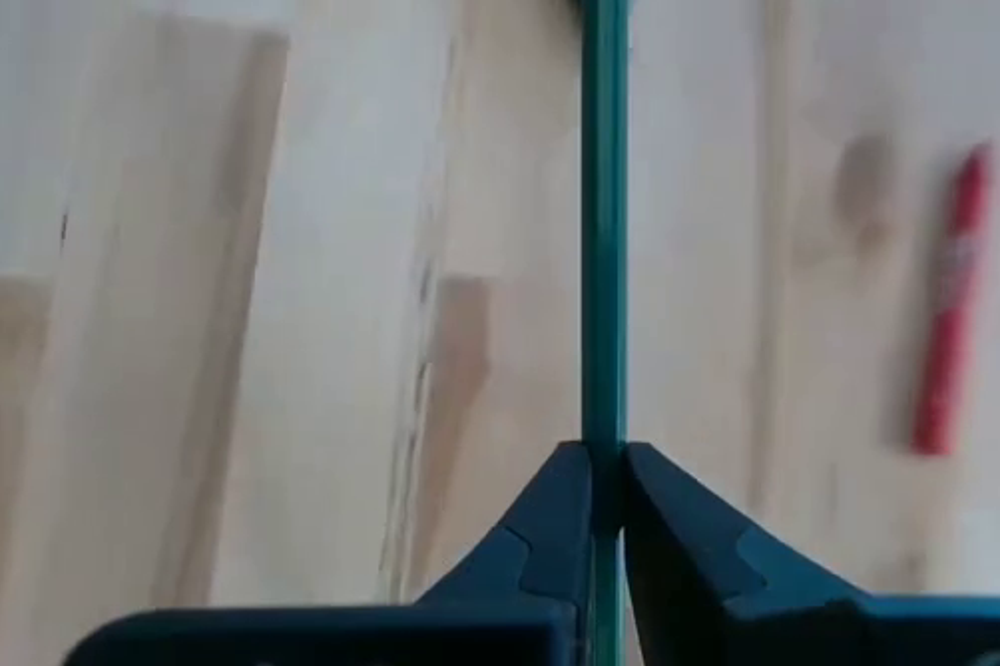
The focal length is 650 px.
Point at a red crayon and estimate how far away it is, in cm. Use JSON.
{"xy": [965, 242], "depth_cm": 17.8}
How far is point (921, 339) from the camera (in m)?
0.173
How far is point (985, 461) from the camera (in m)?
0.172
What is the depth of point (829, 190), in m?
0.174
